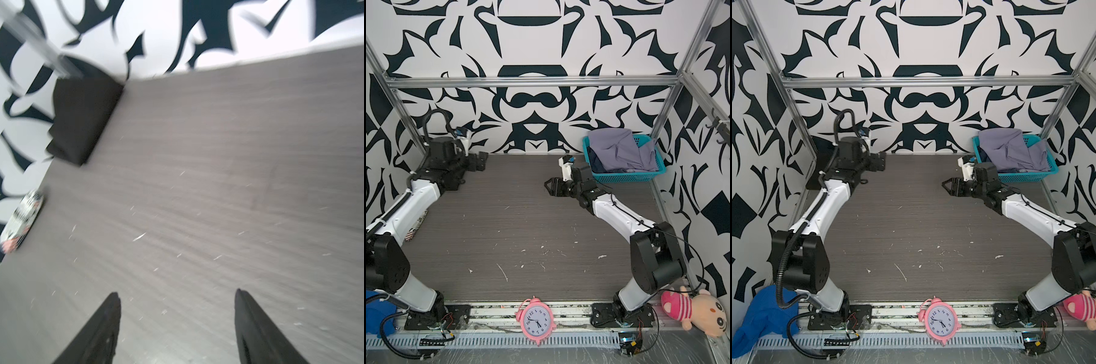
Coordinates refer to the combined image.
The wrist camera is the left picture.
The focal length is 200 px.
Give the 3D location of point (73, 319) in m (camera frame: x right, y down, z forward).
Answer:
(-0.187, 0.222, 0.346)

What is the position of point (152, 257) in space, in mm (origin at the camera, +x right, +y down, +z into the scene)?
(-47, 110, 314)

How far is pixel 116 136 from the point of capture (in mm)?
489

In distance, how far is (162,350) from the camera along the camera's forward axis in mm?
257

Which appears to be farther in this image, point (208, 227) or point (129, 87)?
point (129, 87)

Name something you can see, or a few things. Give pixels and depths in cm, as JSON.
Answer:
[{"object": "small printed packet", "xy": [21, 221], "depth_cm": 50.1}]

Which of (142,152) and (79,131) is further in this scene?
(79,131)

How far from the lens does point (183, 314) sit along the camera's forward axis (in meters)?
0.261

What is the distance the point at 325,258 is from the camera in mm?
213

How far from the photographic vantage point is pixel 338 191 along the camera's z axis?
0.230 m

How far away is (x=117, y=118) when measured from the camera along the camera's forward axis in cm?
51.4

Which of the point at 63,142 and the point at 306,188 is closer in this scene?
the point at 306,188

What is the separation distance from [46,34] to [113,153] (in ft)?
1.293

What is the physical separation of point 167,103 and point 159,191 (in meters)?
0.189

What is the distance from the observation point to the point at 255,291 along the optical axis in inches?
9.16

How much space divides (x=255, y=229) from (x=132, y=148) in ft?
0.966

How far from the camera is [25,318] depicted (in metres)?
0.407

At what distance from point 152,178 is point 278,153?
21.3cm
